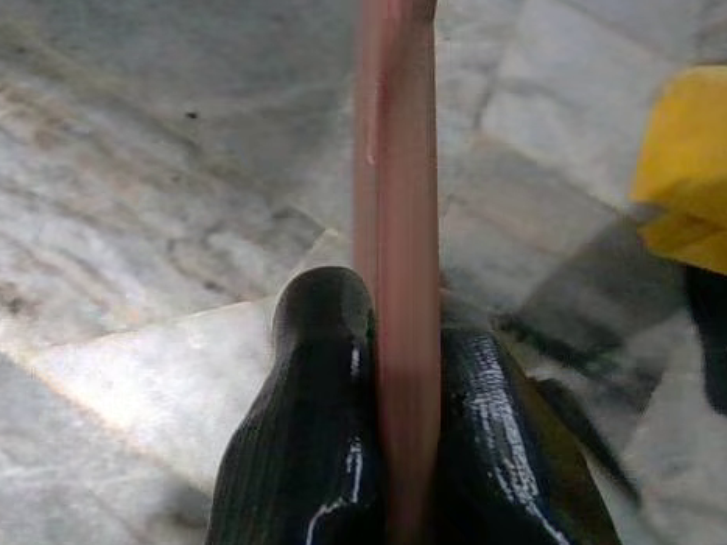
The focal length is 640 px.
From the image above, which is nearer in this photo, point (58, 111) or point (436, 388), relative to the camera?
point (436, 388)

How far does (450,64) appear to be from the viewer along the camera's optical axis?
25.65 inches

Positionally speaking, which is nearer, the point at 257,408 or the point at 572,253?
the point at 257,408

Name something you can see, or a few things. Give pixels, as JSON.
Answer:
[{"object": "pink hanger", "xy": [396, 128]}]

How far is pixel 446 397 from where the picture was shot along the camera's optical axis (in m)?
0.063

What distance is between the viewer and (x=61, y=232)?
0.670 m

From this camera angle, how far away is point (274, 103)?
2.155 ft

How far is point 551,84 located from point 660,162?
13.4 cm

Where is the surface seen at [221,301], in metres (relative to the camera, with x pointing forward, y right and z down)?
(0.663, -0.152, 0.031)

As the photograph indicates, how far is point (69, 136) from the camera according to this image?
0.667 m

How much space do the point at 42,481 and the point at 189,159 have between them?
0.390 meters

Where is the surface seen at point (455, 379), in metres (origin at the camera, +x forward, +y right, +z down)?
(0.064, 0.009, 0.011)

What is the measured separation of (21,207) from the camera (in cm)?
67.1

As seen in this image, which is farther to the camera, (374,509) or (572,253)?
(572,253)

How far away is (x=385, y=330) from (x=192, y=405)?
64.5cm

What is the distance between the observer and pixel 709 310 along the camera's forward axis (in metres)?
0.650

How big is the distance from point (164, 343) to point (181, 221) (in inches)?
5.20

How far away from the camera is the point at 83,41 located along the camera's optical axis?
26.16 inches
